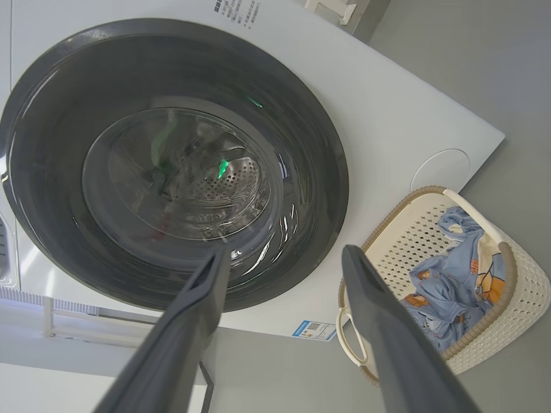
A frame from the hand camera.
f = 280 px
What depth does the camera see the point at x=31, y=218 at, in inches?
Depth: 14.9 in.
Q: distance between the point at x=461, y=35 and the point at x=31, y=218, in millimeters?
roughly 884 mm
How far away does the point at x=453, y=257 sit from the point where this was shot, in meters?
Its depth is about 0.393 m.
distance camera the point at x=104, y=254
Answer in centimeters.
Maybe 45.6 cm.
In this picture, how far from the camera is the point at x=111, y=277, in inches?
Its depth is about 18.5 in.
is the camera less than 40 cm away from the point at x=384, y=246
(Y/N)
N.
